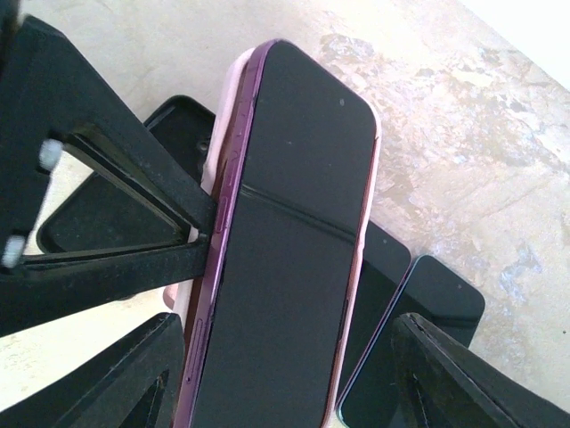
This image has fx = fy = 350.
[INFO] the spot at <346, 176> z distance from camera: 5.5 inches
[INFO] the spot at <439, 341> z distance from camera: 2.9 inches
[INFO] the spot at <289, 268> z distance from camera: 4.9 inches
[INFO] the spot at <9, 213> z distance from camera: 2.7 inches
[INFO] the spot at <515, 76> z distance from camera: 15.4 inches
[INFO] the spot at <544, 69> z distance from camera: 16.0 inches
